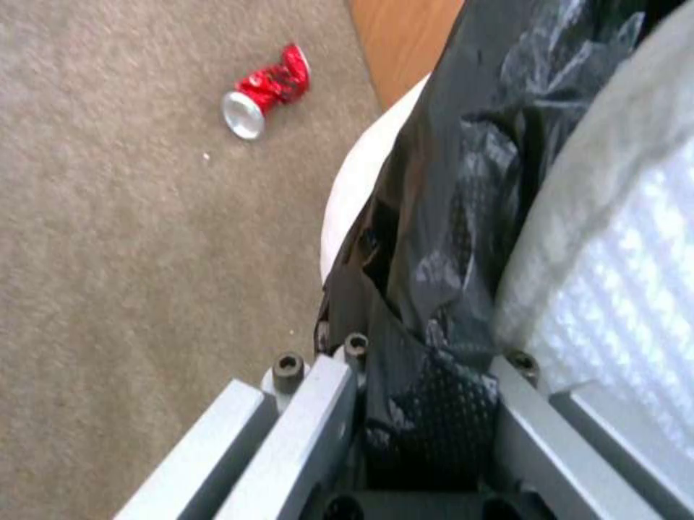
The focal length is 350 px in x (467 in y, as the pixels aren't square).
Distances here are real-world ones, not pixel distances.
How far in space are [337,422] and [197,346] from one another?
35.2 centimetres

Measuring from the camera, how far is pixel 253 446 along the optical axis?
0.077 meters

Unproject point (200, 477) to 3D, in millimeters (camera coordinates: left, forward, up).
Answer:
(27, 65, -30)

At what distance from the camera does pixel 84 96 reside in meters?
0.394

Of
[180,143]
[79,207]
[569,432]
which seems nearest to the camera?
[569,432]

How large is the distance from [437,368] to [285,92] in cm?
43.5

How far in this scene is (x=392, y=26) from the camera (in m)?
0.507

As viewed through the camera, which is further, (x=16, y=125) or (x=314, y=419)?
(x=16, y=125)

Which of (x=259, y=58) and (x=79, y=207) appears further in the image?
(x=259, y=58)

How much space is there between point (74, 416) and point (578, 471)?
41.6 cm

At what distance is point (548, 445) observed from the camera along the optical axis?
7.0 cm

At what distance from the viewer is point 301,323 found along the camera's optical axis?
1.467 ft

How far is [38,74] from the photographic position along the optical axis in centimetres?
38.0

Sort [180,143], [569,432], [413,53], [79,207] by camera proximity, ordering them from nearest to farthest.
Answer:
[569,432]
[79,207]
[180,143]
[413,53]

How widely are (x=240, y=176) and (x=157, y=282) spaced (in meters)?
0.138

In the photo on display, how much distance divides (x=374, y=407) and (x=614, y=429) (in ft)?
0.169

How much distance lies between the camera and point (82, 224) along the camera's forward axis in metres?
0.369

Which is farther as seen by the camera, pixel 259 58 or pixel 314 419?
pixel 259 58

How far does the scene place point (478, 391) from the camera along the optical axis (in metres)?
0.077

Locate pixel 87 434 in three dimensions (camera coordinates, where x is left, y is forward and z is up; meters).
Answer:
(0.249, 0.338, -0.126)

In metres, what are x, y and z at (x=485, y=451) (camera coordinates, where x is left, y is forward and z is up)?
(-0.033, 0.081, -0.033)

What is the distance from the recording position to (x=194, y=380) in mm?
385

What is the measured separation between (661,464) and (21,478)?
17.48 inches
